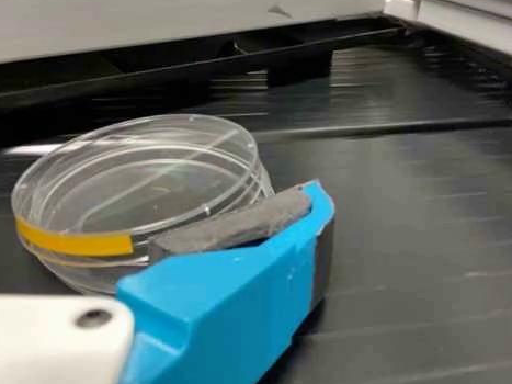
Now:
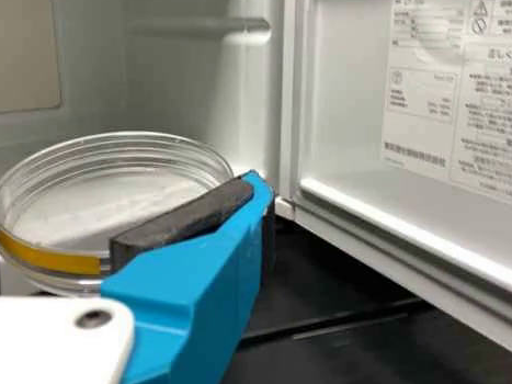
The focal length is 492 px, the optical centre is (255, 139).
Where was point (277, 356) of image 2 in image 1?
[406, 143]
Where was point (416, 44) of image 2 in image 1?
out of view
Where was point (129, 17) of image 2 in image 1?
out of view
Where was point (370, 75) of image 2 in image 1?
out of view
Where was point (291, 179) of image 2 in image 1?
out of view
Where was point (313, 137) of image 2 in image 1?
out of view
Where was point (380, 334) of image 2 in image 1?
out of view
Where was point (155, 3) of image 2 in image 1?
out of view
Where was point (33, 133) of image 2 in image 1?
out of view
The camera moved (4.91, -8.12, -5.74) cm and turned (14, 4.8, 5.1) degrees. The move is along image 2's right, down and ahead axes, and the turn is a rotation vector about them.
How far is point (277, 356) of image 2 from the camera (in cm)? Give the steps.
Same point in image 1: (406, 143)
Lens distortion: small
Without the rotation = (406, 143) rotated by (-14, -4.8, -5.1) degrees = (371, 252)
Disparity in y = 252 - 356 = -104 px
Pixels from centre = 252 - 139 = 113 px
Depth = (focal length * move down - pixels from centre * move ahead) / disparity = (492 * (-8.12) - 113 * (-5.74)) / (-104) = (-3995.04 - (-648.62)) / (-104) = -3346.42 / (-104) = 32.2 cm
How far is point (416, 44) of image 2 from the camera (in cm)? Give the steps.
Same point in image 1: out of view, so can't triangulate
Depth: about 29.8 cm
